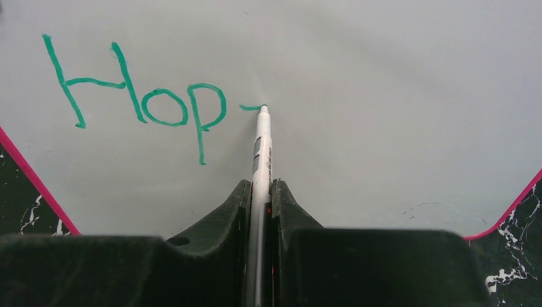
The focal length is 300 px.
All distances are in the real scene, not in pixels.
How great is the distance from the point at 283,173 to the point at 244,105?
0.07 metres

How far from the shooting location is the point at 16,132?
187 mm

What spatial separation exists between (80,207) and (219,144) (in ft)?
0.42

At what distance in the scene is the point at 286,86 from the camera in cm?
18.3

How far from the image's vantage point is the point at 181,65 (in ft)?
0.55

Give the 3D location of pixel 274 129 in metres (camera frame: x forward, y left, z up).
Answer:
(0.203, -0.003, 0.016)

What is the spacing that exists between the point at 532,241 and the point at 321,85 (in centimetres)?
37.3

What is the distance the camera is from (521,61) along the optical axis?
18.6 centimetres

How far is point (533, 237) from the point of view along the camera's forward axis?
1.173ft

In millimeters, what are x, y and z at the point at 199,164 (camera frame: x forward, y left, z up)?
(217, 53, -8)

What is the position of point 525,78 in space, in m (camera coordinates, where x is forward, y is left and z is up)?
(0.195, -0.174, 0.051)

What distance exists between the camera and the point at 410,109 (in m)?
0.20

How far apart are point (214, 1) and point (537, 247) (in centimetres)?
45.7

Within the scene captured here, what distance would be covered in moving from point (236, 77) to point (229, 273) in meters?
0.13

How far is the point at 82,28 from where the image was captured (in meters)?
0.15

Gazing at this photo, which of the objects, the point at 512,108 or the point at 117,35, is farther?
the point at 512,108

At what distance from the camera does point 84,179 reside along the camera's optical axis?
217 millimetres

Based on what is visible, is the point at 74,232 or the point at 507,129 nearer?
the point at 507,129

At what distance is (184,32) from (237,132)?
7.1cm

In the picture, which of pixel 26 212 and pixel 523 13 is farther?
pixel 26 212

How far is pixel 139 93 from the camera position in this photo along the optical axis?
0.583ft

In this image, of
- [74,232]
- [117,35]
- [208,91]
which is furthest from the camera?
[74,232]

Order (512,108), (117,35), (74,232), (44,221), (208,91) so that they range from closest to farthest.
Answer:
(117,35)
(208,91)
(512,108)
(74,232)
(44,221)
